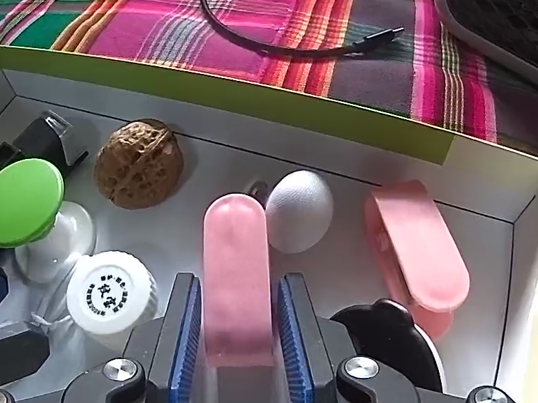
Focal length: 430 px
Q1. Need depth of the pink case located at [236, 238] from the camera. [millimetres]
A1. Around 115 millimetres.

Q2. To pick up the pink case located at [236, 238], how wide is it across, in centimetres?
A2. Around 1.7 centimetres.

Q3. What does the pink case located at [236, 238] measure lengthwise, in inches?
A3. Around 1.9 inches.

